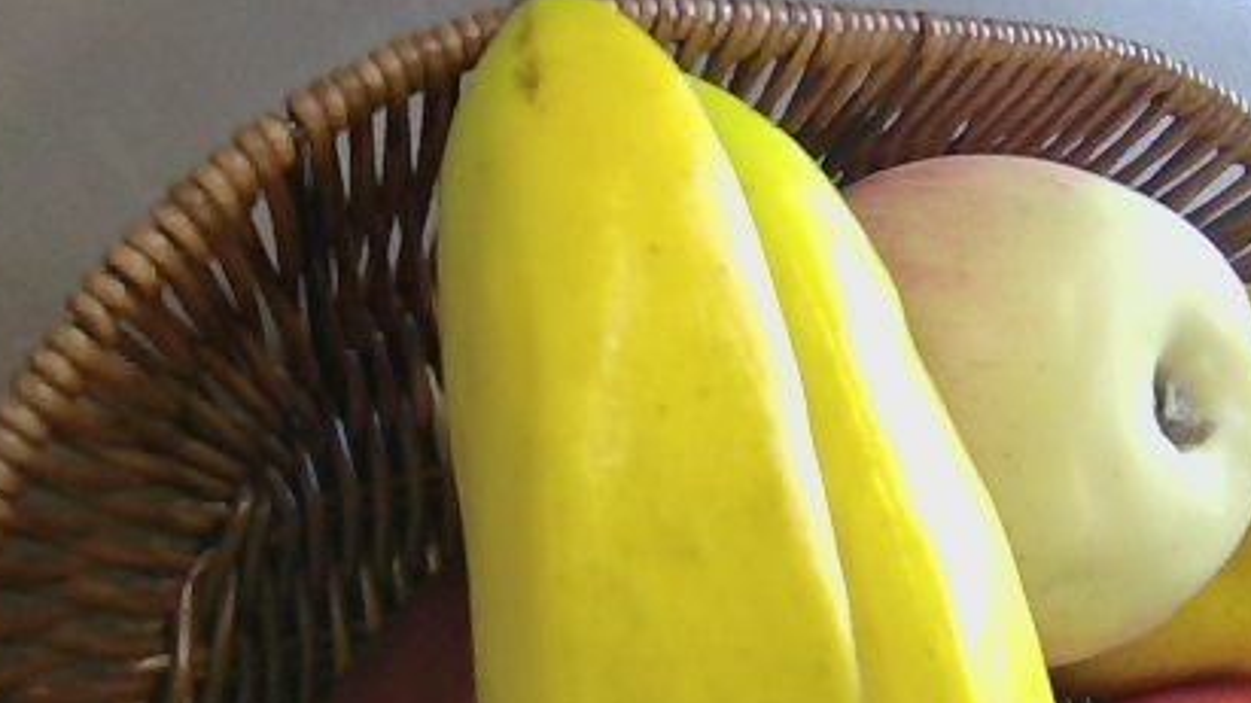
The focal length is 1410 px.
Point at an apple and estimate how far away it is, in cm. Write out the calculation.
Position in the image: (1088, 336)
Edge pixels: (1008, 155), (1195, 588)
Size in pixels = √((1195 - 1008)² + (588 - 155)²) = 472 px
Physical size ≈ 7.0 cm
Distance from the camera = focal length · physical size / size in pixels = 1410 · 7.0 / 472 = 20.9 cm
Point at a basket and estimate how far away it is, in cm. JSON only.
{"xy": [202, 494], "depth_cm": 20.1}
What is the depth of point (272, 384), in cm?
20.3
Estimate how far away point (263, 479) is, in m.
0.210
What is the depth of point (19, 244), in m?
0.199
